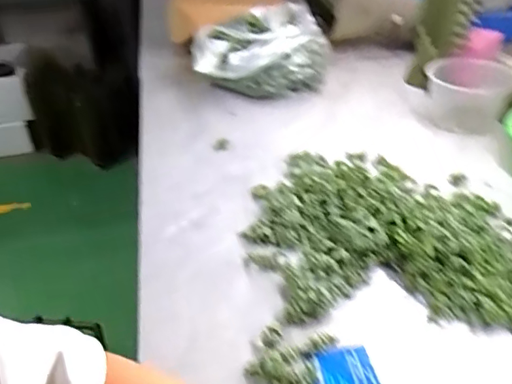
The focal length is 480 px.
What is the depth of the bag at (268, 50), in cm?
95.1
